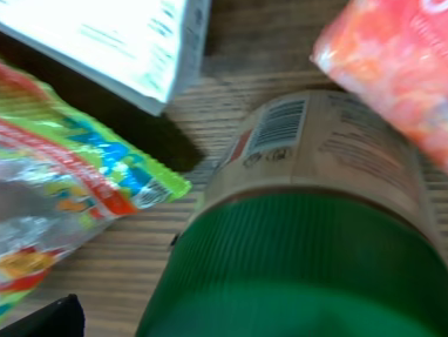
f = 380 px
What distance is the green-lid jar near (x=327, y=156) from the robot's fingertips? Reply in plain English.
Answer:
roughly 4.4 centimeters
